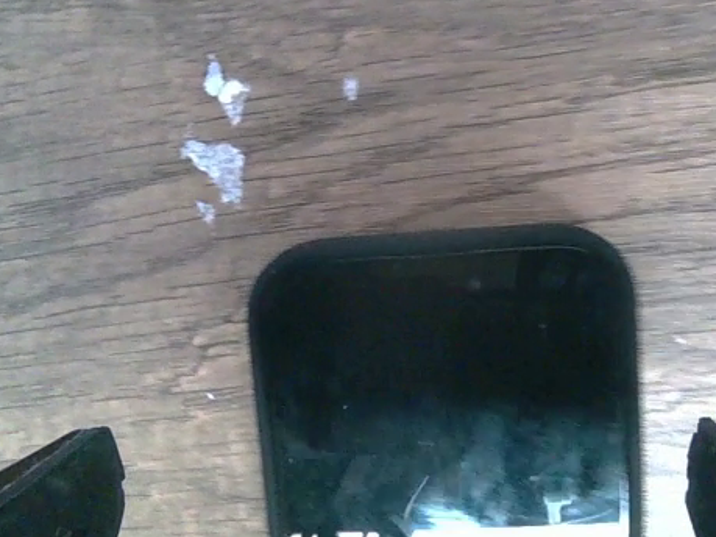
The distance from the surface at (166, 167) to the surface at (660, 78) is 10 centimeters.
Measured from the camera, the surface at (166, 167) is 13 centimeters away.
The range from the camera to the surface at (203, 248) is 13 centimeters.
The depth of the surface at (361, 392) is 13 centimeters.
